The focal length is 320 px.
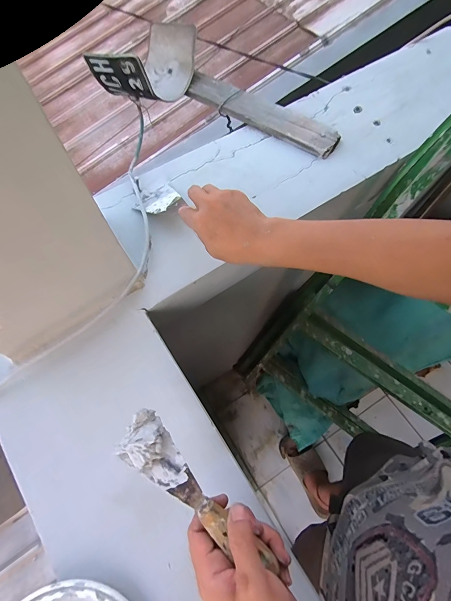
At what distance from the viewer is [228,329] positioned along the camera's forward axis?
4.158 ft

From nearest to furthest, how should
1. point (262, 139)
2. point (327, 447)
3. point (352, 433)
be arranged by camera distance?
point (262, 139), point (352, 433), point (327, 447)

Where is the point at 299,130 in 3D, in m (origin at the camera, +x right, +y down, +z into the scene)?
(0.128, -0.296, 0.550)

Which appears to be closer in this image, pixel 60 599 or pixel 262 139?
pixel 60 599

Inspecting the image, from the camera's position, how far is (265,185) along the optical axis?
0.519 metres

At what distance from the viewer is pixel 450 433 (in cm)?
74.0

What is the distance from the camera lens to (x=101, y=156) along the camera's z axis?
6.897 feet

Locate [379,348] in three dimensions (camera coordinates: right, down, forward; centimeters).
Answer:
(47.6, 14.7, 97.8)

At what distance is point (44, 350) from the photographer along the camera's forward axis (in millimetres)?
418

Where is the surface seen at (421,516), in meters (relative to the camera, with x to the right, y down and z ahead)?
(0.174, 0.191, 0.280)

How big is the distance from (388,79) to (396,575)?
30.12 inches

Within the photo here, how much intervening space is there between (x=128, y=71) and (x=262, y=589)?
676mm

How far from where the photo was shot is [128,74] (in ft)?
1.712

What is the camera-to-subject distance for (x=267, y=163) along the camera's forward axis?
536mm

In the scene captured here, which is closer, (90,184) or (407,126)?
(407,126)

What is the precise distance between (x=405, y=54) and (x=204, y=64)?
220.3cm

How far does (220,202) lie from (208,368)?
1036mm

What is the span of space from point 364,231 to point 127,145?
2.154 metres

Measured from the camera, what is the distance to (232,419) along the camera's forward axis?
4.110ft

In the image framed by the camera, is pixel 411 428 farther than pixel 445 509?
Yes

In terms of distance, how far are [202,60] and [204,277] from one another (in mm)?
2615

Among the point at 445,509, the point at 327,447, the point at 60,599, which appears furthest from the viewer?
the point at 327,447

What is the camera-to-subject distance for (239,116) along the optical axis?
0.579 metres
